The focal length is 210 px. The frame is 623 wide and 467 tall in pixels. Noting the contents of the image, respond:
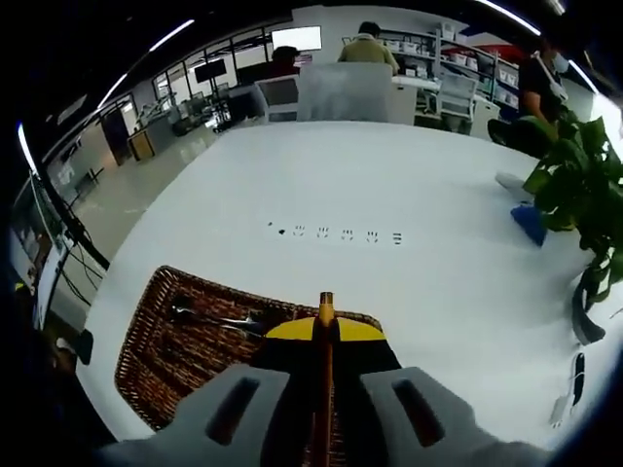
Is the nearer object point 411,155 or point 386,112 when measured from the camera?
point 411,155

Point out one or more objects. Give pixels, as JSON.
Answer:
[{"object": "tray", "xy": [165, 354]}, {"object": "potted plant", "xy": [575, 190]}, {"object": "slim brown-handled utensil", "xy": [324, 379]}]

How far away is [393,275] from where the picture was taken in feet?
0.928

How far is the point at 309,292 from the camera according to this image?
0.277m

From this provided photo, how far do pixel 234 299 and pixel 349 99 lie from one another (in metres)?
0.886

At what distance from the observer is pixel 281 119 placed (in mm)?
1797

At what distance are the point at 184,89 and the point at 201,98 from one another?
2.372ft

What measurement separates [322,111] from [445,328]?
0.946m

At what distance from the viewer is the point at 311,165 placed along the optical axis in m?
0.509

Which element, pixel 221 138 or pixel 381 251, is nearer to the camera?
pixel 381 251

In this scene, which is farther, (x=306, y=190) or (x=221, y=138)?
(x=221, y=138)

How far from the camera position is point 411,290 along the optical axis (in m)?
0.263

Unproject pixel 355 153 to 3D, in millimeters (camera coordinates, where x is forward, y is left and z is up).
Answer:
(542, -89, 204)

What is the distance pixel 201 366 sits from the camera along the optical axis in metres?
0.192

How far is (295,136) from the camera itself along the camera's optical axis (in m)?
0.663

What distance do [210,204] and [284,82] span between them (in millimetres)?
1554

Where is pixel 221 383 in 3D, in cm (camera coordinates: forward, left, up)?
(4.6, 3.3, -5.1)

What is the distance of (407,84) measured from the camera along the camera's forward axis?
6.052ft
